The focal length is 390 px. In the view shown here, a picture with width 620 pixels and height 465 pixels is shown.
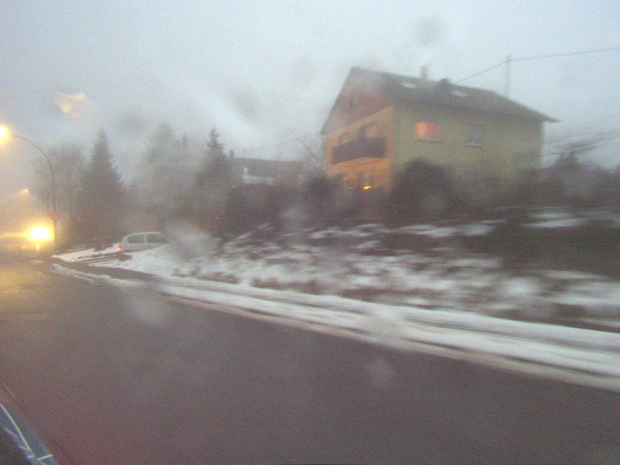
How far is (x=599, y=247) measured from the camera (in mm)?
5957

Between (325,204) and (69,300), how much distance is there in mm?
6717

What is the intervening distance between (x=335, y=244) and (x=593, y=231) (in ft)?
17.4

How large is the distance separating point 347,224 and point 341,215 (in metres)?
0.39

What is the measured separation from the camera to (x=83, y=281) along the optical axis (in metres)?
12.7

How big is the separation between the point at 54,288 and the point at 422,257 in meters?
10.5

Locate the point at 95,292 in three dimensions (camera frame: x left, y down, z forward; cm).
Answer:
(585, 160, 1073)

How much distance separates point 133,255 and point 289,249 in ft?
34.5

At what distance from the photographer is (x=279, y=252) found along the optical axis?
10843mm

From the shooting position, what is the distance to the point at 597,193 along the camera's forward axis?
6317 millimetres

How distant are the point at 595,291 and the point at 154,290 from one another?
30.4 feet

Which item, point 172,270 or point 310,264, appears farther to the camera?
point 172,270

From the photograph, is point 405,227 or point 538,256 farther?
point 405,227

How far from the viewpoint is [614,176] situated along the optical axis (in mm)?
6009

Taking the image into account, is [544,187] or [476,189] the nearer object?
[544,187]

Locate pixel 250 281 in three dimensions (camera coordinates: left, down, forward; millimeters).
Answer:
(1582, 1276, 10367)

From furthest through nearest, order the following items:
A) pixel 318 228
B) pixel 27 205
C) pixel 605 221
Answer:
pixel 27 205, pixel 318 228, pixel 605 221

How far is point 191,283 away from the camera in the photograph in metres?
10.9

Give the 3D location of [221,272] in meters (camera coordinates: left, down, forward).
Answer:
(2.60, 1.14, 11.46)

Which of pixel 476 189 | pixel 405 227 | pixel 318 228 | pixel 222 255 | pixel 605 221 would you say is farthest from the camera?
pixel 222 255

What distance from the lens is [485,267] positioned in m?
6.83

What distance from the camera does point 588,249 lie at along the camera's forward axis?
604 centimetres

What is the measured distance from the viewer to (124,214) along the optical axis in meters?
29.2
